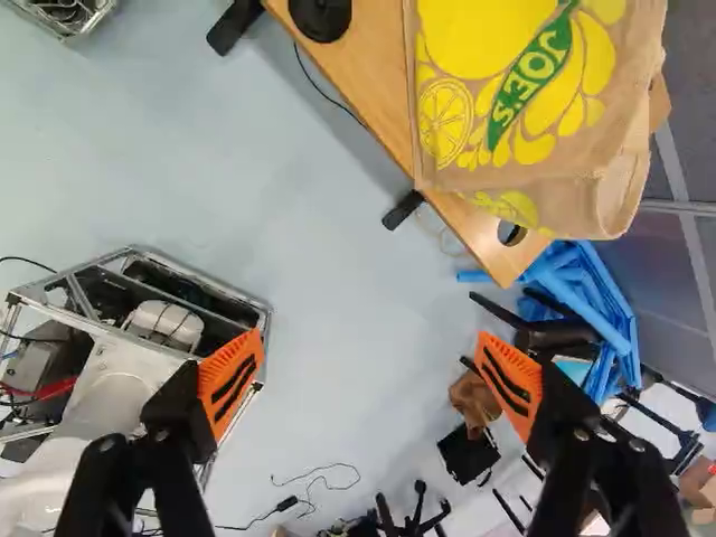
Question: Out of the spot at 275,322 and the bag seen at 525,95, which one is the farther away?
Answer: The spot at 275,322, I'd say.

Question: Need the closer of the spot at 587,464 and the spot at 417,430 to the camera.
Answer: It looks like the spot at 587,464 is nearer.

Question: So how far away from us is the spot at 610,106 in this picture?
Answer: 24.1 cm from the camera.

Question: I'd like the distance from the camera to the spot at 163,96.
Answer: Looks like 86.1 cm.

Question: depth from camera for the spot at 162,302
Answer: Roughly 73.3 cm from the viewpoint.

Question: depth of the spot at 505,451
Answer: Maybe 204.1 cm.

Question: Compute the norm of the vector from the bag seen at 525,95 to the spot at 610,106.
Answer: ~9.4 cm

